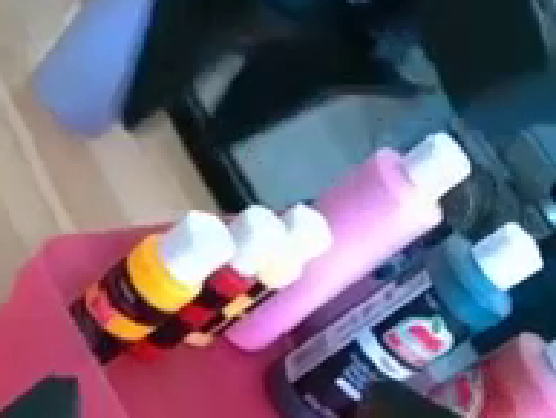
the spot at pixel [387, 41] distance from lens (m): 0.33
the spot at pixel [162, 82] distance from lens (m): 0.30
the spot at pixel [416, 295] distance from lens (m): 0.49
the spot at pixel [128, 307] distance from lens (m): 0.41
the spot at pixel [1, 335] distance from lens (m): 0.38
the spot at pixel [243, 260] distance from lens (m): 0.44
